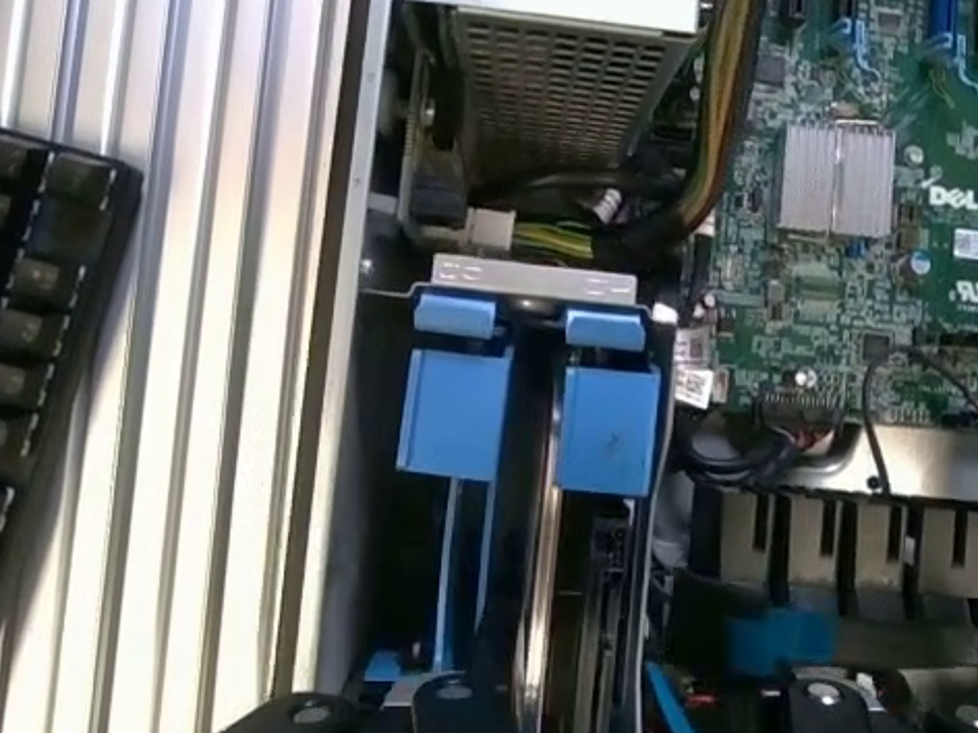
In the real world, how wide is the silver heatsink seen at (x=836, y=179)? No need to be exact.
Maybe 43 millimeters.
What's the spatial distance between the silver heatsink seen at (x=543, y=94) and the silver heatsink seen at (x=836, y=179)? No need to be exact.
Straight line: 145 millimeters.
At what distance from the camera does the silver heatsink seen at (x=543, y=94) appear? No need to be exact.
217 millimeters from the camera.
